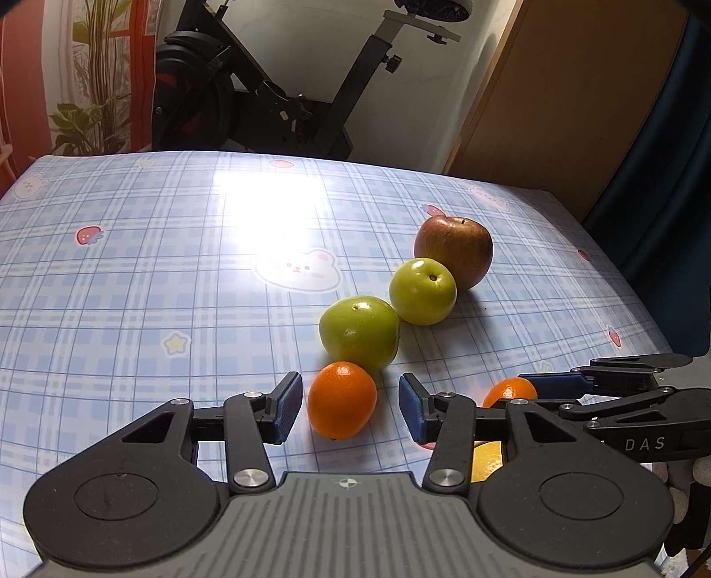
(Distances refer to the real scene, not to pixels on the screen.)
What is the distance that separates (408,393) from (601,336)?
0.32 m

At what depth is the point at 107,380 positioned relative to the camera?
156mm

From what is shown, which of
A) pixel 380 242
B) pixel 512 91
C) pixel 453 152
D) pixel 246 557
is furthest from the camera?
pixel 453 152

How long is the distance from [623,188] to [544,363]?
524 mm

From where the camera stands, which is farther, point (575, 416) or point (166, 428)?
point (575, 416)

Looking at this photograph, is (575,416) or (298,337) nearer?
(575,416)

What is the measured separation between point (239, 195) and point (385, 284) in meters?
0.17

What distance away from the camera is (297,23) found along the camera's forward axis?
86.1 centimetres

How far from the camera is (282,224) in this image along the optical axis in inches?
11.15

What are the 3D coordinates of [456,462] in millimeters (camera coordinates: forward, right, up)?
(65, 24, -36)

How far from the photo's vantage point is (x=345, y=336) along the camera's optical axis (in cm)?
18.0

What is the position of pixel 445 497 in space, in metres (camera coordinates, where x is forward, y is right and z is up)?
(0.054, 0.018, -0.038)

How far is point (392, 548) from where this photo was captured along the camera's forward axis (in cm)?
4.2

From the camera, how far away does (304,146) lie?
91.3cm

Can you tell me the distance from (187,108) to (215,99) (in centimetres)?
10.7

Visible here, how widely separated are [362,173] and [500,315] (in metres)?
0.23

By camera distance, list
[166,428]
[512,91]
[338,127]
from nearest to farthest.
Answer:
[166,428] → [512,91] → [338,127]

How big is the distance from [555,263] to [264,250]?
1.153ft

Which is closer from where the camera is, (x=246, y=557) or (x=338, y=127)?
(x=246, y=557)

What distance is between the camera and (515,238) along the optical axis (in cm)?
37.5

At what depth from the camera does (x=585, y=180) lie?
0.51 meters

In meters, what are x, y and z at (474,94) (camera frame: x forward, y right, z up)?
(0.602, 0.279, 0.461)

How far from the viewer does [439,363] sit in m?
0.23
